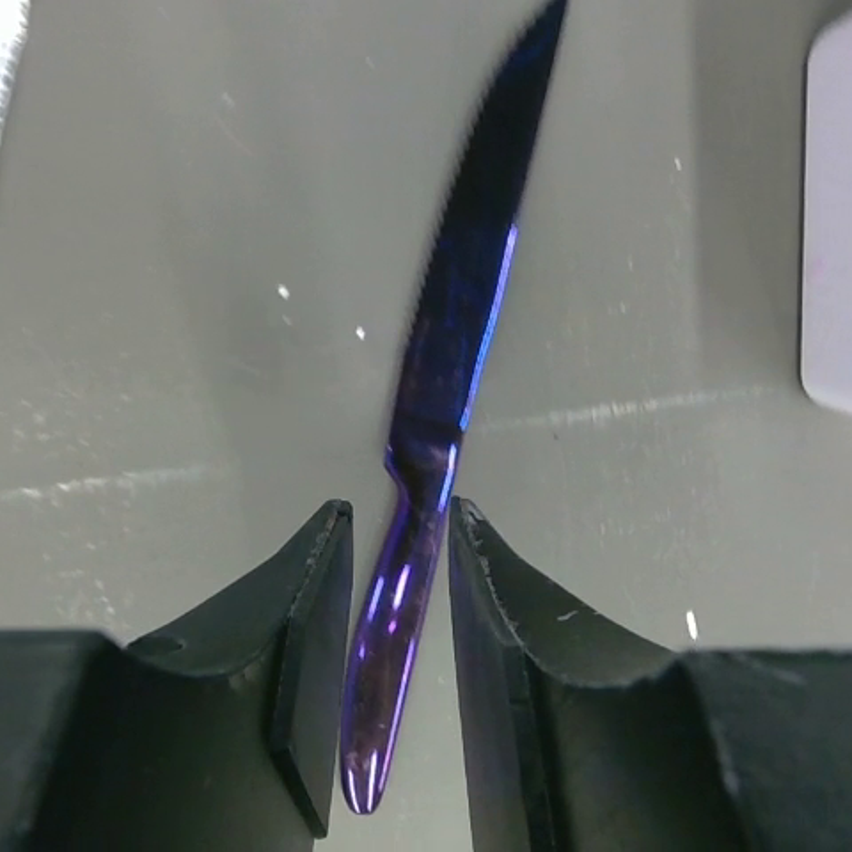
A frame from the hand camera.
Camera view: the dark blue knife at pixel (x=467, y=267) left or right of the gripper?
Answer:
right
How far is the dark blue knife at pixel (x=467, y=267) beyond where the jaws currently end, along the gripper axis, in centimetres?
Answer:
5.7 cm
